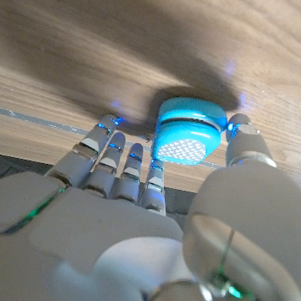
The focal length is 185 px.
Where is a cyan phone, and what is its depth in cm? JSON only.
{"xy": [183, 138], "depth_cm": 11.7}
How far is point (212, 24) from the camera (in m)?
0.086
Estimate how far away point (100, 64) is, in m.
0.118
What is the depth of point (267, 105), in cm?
13.7
